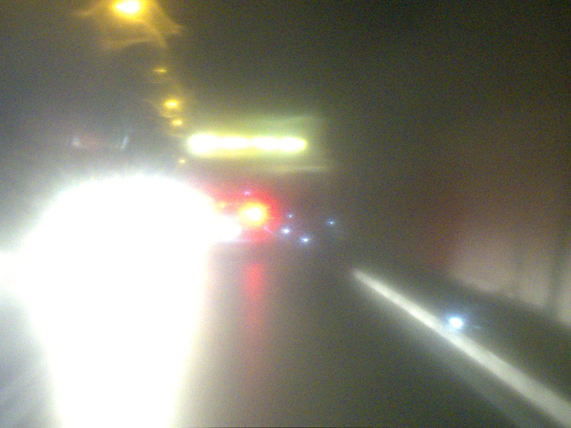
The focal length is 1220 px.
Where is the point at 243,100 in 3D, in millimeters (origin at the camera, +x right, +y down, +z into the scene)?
(-2650, -7082, 76706)

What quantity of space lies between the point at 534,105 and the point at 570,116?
45.2 inches

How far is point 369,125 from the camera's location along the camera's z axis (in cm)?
7681

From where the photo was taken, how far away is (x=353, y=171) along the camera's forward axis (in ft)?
253

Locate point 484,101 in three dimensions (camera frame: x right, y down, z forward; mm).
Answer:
(3031, -1699, 18595)

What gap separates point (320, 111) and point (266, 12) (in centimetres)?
703

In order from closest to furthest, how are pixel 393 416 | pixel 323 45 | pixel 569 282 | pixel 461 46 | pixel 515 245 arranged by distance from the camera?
1. pixel 393 416
2. pixel 569 282
3. pixel 515 245
4. pixel 461 46
5. pixel 323 45

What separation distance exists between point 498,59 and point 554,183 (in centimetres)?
317

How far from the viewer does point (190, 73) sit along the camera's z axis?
76378 millimetres

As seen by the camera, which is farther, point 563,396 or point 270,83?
point 270,83

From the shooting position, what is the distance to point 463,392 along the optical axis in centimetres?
972

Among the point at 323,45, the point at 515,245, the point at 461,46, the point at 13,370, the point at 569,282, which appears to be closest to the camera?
the point at 13,370

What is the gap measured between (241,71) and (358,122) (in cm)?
802

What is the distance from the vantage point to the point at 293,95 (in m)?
76.8

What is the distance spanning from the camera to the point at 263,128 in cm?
7693

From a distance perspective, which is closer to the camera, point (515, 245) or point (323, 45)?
point (515, 245)

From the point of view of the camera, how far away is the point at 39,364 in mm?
10046

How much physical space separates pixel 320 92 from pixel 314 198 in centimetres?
660

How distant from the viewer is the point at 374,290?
18882 mm

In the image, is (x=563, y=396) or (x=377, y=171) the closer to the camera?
(x=563, y=396)

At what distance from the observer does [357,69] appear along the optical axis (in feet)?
251

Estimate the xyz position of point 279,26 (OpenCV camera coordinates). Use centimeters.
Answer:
(-38, -1161, 7623)

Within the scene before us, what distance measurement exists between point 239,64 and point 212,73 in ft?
5.86
